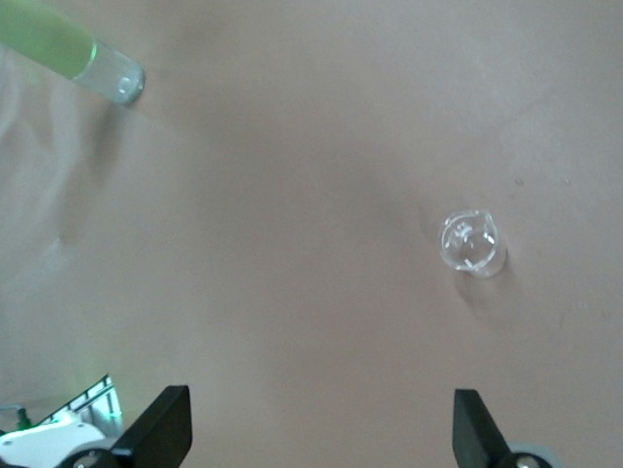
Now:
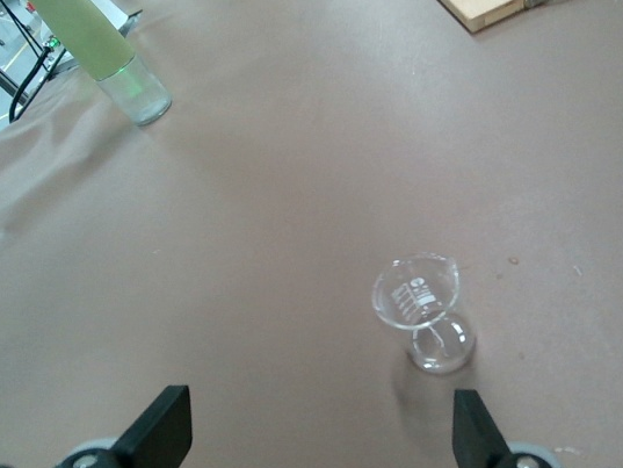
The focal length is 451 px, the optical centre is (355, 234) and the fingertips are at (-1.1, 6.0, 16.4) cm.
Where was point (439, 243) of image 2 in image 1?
[455, 180]
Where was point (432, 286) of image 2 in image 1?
[466, 219]
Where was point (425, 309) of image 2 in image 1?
[467, 240]
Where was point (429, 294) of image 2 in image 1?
[468, 227]
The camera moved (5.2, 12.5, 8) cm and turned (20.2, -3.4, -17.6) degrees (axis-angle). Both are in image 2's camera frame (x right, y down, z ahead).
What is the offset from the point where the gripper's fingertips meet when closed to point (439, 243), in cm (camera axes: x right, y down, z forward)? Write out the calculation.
Match in image 1: (455, 180)
Lens distortion: small
With the camera's turn undone = (455, 180) rotated by (-20.2, 3.4, 17.6) degrees = (474, 378)
Disparity in y = 378 - 243 = 135 px
Pixels from centre = 378 - 234 = 144 px
Depth = (focal length * move down - pixels from centre * move ahead) / disparity = (451 * 12.5 - 144 * 8) / 135 = (5637.5 - 1152) / 135 = 4485.5 / 135 = 33.2 cm
Right of the camera = (x - centre x) * depth / focal length = (439 - 355) * 33.2 / 451 = 6.2 cm
Down from the camera = (y - centre y) * depth / focal length = (243 - 234) * 33.2 / 451 = 0.7 cm
From the fingertips = (right, down, depth) - fingertips = (6.2, 0.7, 33.2) - (-1.1, 6.0, 16.4) = (7.3, -5.3, 16.8) cm
Between the fingers? no
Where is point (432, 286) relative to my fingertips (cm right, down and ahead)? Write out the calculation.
Match in image 1: (466, 219)
Lens distortion: small
With the camera's turn undone = (466, 219) rotated by (-20.2, 3.4, 17.6) degrees = (477, 425)
Disparity in y = 425 - 286 = 139 px
Pixels from centre = 425 - 234 = 191 px
Depth = (focal length * move down - pixels from centre * move ahead) / disparity = (451 * 12.5 - 191 * 8) / 139 = (5637.5 - 1528) / 139 = 4109.5 / 139 = 29.6 cm
Right of the camera = (x - centre x) * depth / focal length = (432 - 355) * 29.6 / 451 = 5.1 cm
Down from the camera = (y - centre y) * depth / focal length = (286 - 234) * 29.6 / 451 = 3.4 cm
From the fingertips = (right, down, depth) - fingertips = (5.1, 3.4, 29.6) - (-1.1, 6.0, 16.4) = (6.2, -2.6, 13.2) cm
Between the fingers? no
